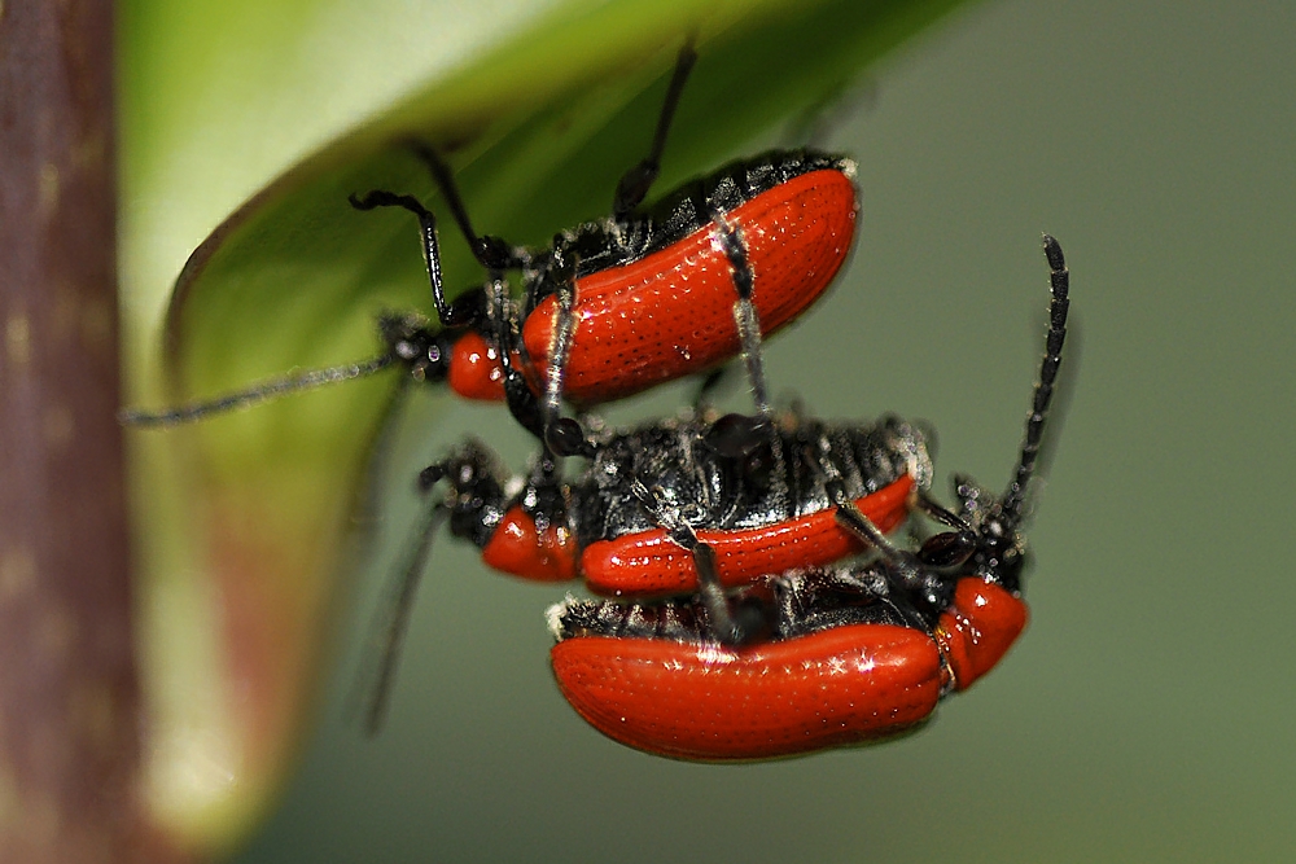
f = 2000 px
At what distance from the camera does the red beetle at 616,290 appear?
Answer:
Around 30 mm.
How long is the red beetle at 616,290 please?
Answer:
Around 11 mm.
